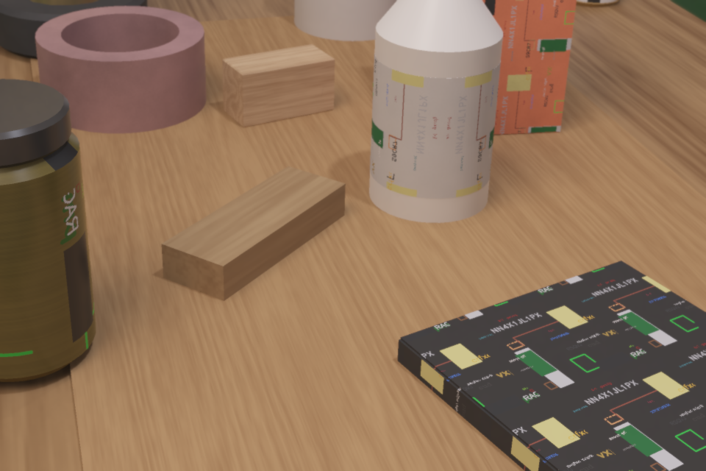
Input: What's the range from the camera to the spot at (279, 22) (centimetres)? Answer in JSON.
Output: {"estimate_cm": 94.4}
Input: Which has the lower depth value, the block at (278, 85) or the spot at (347, 301)? Answer in JSON.
Output: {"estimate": "spot at (347, 301)"}
Input: Is it the spot at (361, 243) or the spot at (275, 352) that's closer to the camera? Answer in JSON.
Output: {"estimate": "spot at (275, 352)"}
